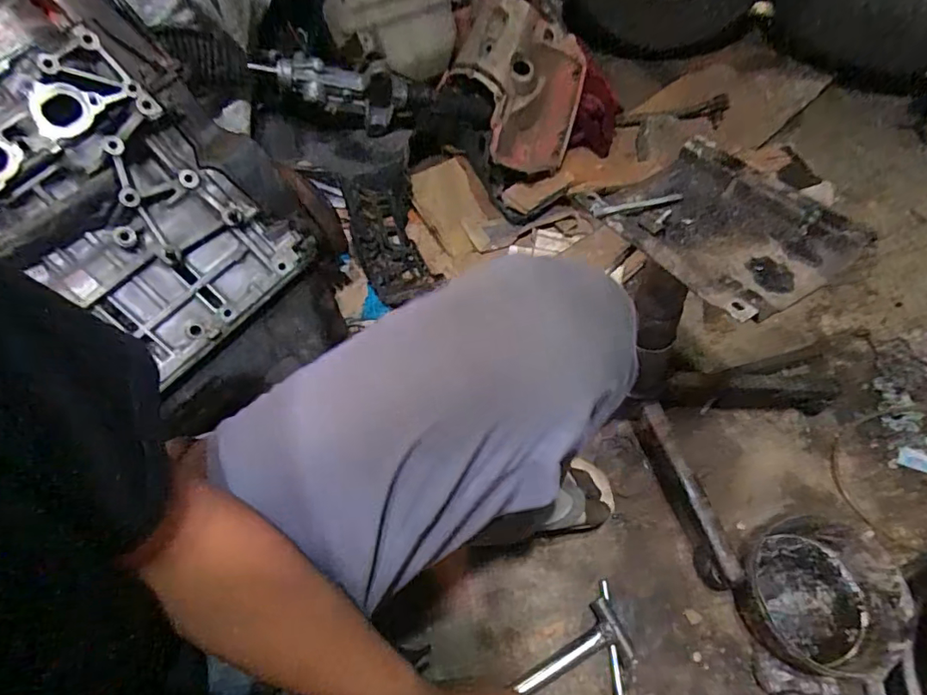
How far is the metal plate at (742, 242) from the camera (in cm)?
53.3
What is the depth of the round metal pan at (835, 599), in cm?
71.6
